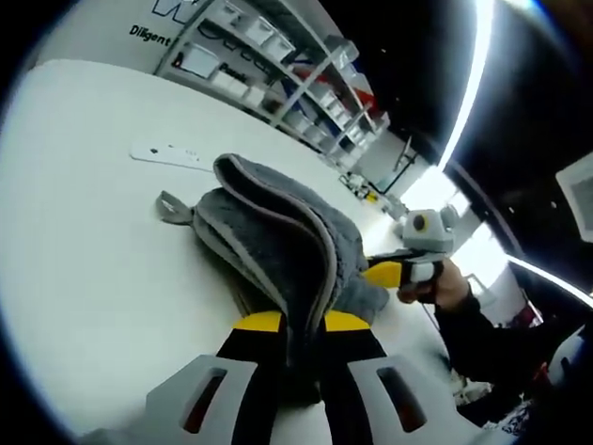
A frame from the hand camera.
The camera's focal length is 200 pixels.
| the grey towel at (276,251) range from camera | 11.6 cm |
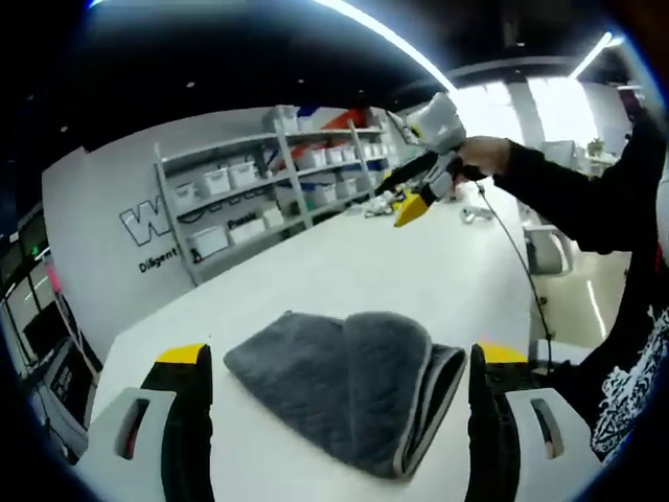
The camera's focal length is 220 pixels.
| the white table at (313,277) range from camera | 64.3 cm |
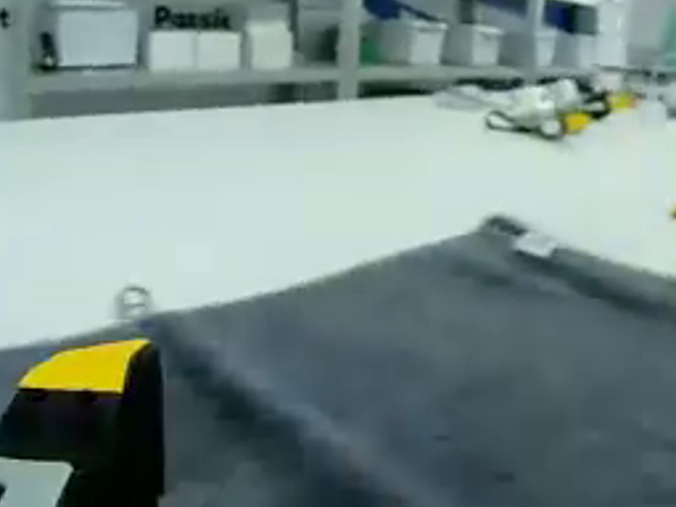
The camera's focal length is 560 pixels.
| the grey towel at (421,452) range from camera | 25.6 cm |
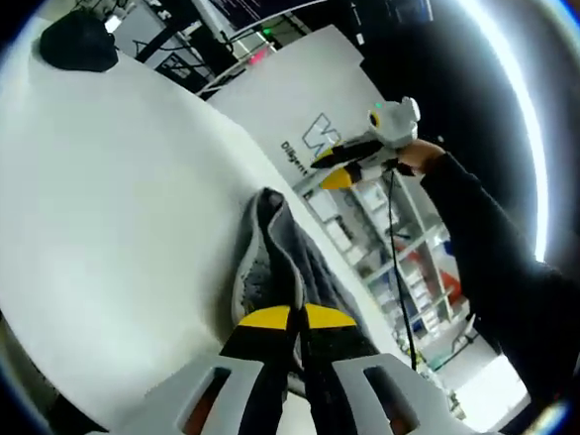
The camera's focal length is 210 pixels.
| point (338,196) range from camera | 296.5 cm |
